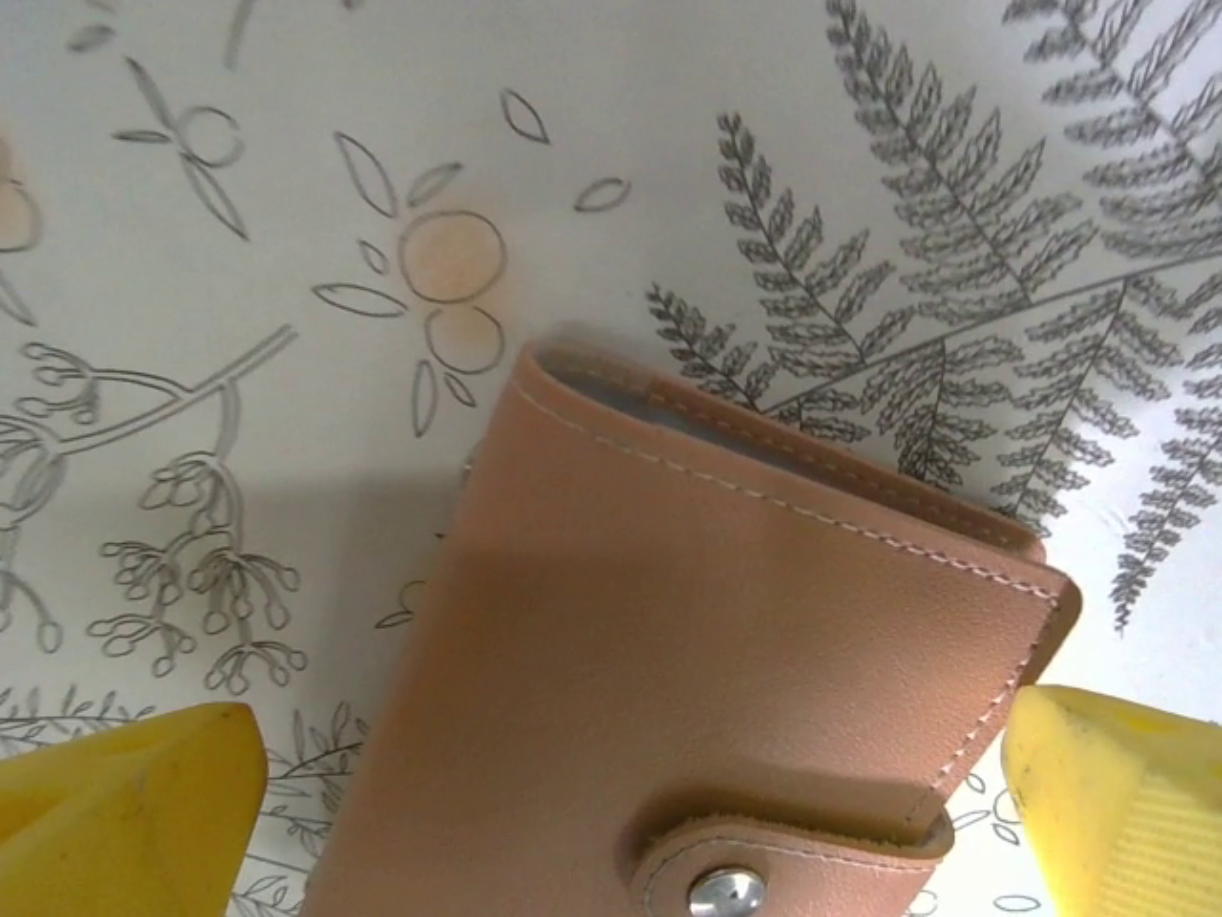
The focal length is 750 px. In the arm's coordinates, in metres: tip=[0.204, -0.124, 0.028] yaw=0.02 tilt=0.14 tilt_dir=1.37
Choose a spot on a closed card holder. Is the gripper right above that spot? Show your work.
Closed card holder: pixel (728, 631)
Spot straight below the gripper: (631, 732)
Error right in the picture ~ 0.010 m
Error up in the picture ~ 0.018 m
Picture right, in the arm's axes = (cos(yaw), sin(yaw)) = (cos(0.02), sin(0.02)) = (1.000, 0.020)
Picture up, in the arm's axes = (-sin(yaw), cos(yaw)) = (-0.020, 1.000)
Move = error right * picture right + error up * picture up = 0.010 * (1.000, 0.020) + 0.018 * (-0.020, 1.000) = (0.010, 0.018) m
New position = tip + move = (0.204, -0.124) + (0.010, 0.018) = (0.214, -0.106) m
Length of the move = sqrt(0.010**2 + 0.018**2) = 0.021 m
Lined up (within 0.02 m)? 0.021 >= 0.02, so no
